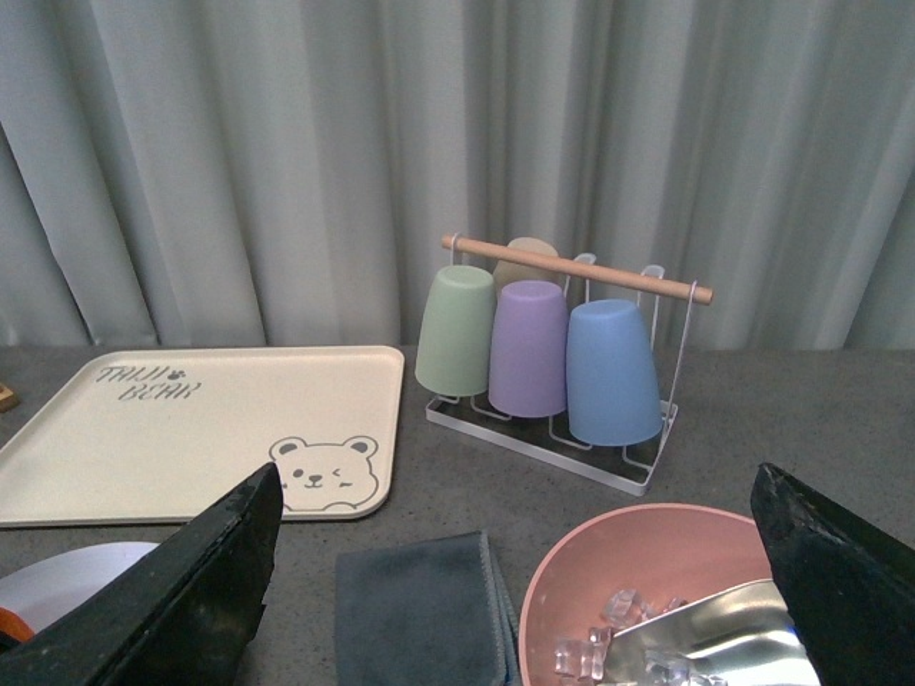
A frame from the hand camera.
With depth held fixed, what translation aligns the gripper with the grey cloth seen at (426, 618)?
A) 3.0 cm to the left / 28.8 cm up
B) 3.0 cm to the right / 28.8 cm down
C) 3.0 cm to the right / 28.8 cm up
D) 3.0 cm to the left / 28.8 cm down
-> D) 3.0 cm to the left / 28.8 cm down
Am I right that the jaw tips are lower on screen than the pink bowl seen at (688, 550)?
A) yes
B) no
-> B) no
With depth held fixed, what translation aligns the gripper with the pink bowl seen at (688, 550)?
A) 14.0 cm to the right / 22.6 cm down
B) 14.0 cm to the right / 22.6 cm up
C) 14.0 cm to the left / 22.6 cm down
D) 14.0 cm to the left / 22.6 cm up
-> A) 14.0 cm to the right / 22.6 cm down
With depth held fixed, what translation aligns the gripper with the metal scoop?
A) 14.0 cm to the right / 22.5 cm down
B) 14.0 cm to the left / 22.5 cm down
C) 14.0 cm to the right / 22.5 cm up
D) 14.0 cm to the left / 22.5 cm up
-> A) 14.0 cm to the right / 22.5 cm down
